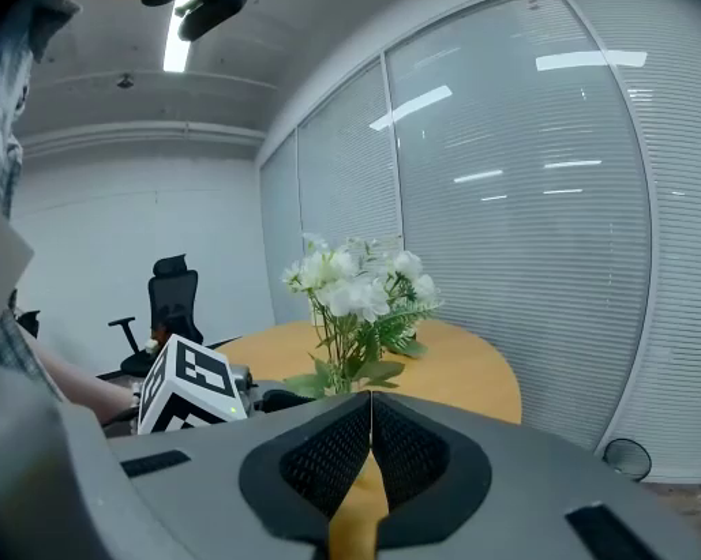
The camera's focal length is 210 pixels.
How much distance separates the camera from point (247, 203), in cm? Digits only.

257.0

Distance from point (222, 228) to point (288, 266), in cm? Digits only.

113.3

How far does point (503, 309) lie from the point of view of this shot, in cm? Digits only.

70.4

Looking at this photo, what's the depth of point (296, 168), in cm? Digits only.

180.9

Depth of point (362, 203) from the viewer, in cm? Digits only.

124.2

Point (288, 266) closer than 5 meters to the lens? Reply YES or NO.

YES

